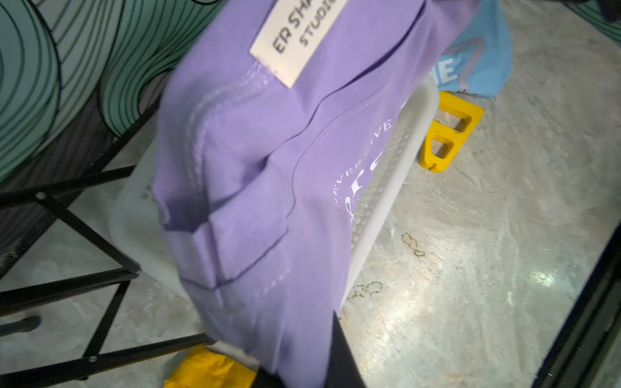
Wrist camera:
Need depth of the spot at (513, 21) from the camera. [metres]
0.405 metres

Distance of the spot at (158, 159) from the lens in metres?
0.065 metres

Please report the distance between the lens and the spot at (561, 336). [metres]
0.331 metres

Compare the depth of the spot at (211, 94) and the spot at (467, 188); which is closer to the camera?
the spot at (211, 94)

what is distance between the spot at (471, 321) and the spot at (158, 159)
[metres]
0.439 metres

